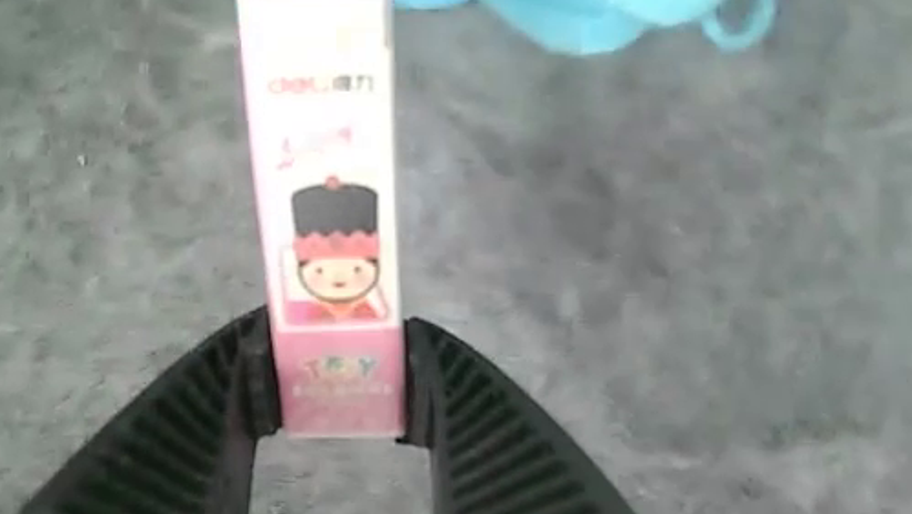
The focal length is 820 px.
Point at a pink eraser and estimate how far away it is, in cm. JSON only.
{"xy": [313, 21], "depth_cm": 10.5}
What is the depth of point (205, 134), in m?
0.21
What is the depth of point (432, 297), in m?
0.22
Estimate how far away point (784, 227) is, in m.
0.23
